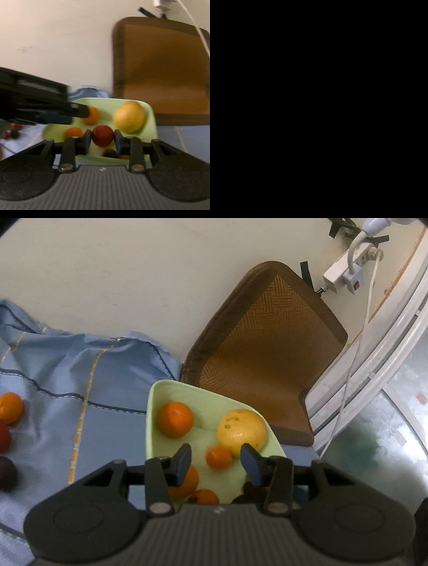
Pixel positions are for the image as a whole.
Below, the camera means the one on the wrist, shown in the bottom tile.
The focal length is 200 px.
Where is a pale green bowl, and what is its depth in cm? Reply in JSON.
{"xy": [161, 389], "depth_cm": 21.5}
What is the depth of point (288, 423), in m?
0.426
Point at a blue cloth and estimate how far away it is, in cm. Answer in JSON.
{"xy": [67, 378], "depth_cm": 19.0}
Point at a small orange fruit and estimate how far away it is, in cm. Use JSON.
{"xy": [218, 456], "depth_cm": 22.0}
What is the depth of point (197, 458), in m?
0.229
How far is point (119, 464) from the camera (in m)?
0.086
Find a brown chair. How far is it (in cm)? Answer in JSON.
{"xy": [270, 352], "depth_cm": 36.6}
